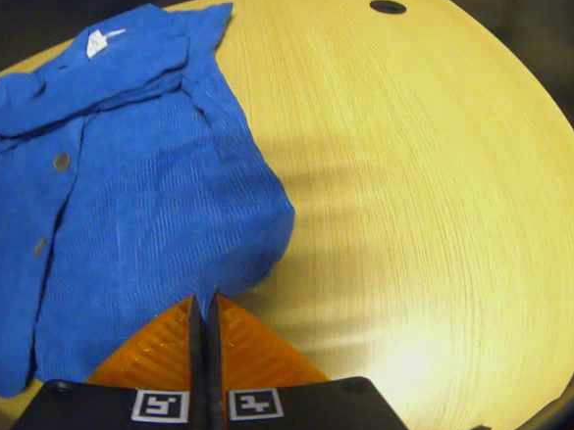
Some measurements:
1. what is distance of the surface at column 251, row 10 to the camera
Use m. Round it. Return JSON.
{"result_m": 0.38}
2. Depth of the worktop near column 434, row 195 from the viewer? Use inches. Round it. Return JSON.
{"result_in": 9}
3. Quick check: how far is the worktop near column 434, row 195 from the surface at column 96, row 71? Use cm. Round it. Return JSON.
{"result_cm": 42}
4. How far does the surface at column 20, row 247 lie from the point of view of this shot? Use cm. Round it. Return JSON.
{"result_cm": 21}
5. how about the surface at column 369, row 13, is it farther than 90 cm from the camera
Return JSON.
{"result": false}
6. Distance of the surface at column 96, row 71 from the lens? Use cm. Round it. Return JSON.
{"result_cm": 32}
